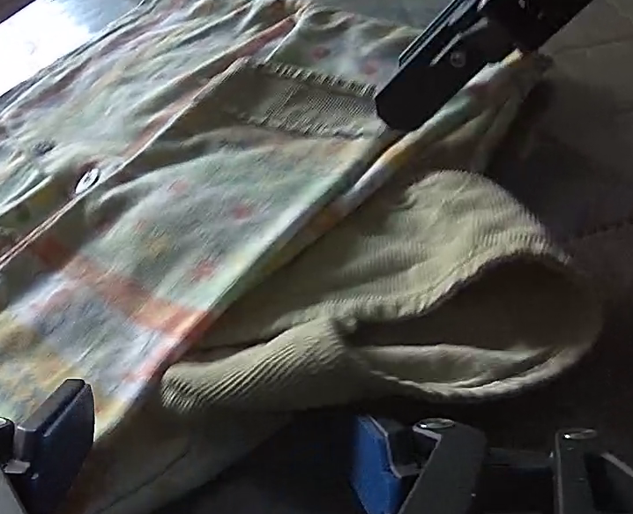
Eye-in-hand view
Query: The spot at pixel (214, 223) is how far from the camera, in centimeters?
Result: Maybe 22.5 cm.
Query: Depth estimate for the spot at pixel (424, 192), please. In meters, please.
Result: Roughly 0.210 m.
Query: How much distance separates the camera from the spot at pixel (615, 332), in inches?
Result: Approximately 6.7 in.
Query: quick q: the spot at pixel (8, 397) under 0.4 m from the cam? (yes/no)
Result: yes
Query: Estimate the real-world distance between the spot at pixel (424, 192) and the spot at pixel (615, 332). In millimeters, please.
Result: I get 76 mm.
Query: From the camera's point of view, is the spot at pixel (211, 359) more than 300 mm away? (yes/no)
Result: no
